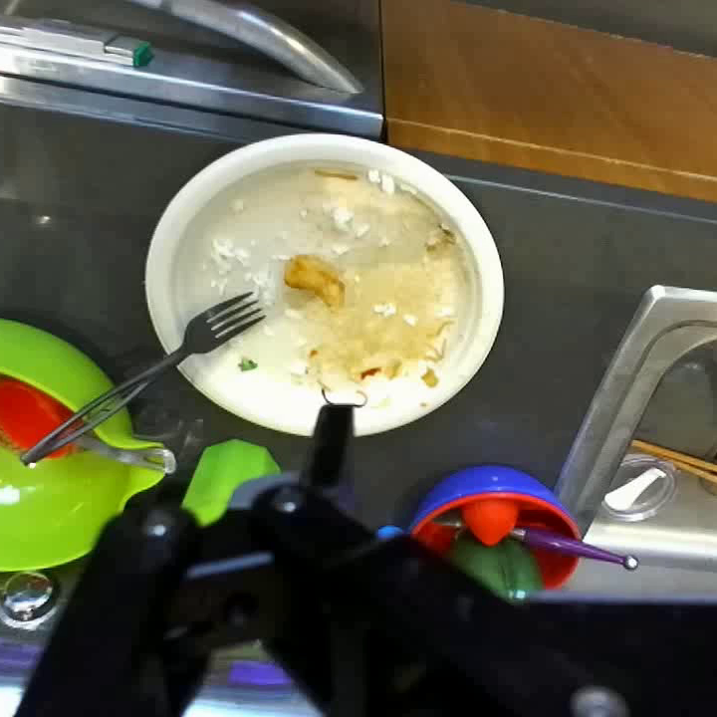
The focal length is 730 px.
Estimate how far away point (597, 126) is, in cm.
68.4
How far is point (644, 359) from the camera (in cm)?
52.6
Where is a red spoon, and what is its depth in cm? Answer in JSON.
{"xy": [25, 413], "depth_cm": 49.6}
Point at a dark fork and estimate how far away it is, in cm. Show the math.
Position in the image: (154, 372)
Edges: (40, 439), (258, 299)
Apparent span = √((258 - 40)² + (439 - 299)²) = 259 px
Actual span ≈ 15.3 cm
Distance from the camera = focal length · actual span / apparent span = 730 · 15.3 / 259 = 43.1 cm
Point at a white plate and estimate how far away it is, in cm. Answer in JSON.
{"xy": [403, 290], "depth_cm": 48.1}
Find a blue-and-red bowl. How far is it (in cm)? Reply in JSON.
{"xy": [483, 482], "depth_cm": 55.5}
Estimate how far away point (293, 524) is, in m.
0.109
